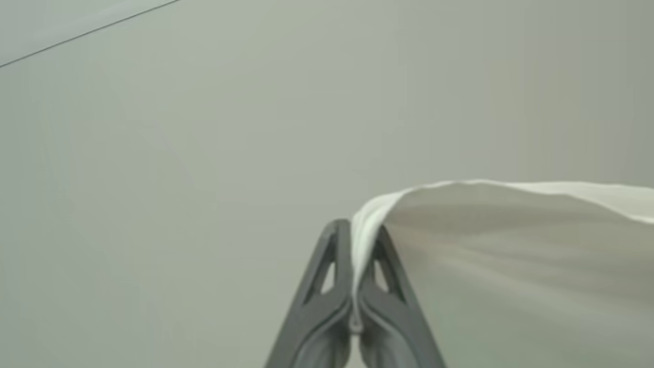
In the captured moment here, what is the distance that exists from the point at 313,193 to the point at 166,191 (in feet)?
0.461

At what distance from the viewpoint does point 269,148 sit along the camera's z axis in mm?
440

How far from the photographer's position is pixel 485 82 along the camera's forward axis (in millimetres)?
435

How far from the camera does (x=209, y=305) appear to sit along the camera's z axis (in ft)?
1.448

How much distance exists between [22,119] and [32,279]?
0.160m

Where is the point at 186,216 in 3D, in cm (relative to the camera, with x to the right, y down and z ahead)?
(-13.4, 3.1, 44.2)

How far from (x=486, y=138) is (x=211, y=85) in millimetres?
264

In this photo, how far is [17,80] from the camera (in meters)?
0.467

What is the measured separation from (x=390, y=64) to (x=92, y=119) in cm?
29.3

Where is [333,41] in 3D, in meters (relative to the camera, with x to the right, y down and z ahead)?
(0.006, -0.135, 0.441)

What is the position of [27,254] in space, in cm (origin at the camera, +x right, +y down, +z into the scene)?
(-29.6, 7.0, 45.3)

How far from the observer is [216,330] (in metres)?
0.442

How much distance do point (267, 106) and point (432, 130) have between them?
15.7 centimetres

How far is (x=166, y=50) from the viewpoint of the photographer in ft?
1.484

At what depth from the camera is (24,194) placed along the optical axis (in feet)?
1.491

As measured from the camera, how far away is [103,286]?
1.462 feet

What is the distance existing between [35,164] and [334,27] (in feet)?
1.055

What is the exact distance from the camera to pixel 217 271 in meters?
0.442
